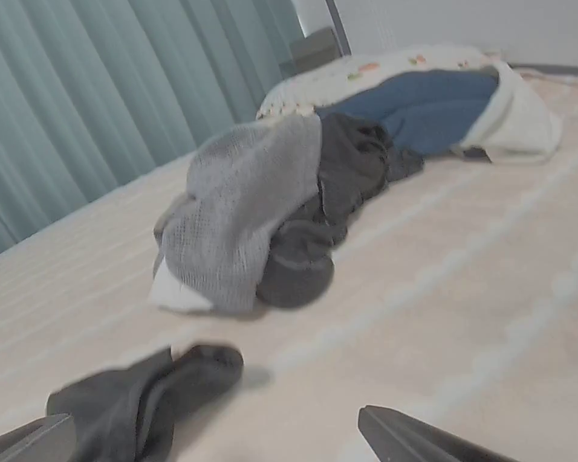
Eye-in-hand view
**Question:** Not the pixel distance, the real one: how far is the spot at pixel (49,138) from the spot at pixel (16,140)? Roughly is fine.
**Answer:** 0.16 m

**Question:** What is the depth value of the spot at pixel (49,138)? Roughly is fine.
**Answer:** 1.06 m

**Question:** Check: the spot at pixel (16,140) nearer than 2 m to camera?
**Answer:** yes

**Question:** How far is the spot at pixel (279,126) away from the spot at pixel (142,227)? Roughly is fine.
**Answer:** 0.35 m

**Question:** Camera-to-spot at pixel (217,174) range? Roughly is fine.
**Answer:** 0.26 m

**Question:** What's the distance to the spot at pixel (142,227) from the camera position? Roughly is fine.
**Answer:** 0.50 m

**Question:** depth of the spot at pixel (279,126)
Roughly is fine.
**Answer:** 0.27 m

